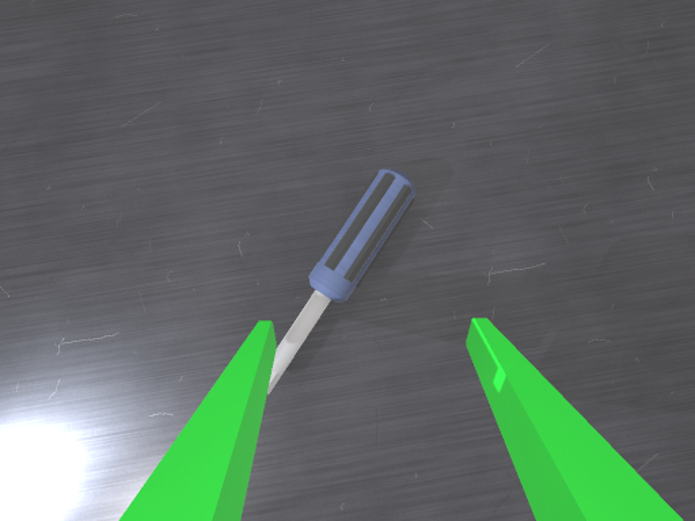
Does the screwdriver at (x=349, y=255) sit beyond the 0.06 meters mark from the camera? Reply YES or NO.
YES
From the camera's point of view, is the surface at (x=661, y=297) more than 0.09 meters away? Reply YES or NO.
YES
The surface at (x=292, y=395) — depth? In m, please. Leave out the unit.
0.14
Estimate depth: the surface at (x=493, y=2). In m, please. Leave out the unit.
0.16
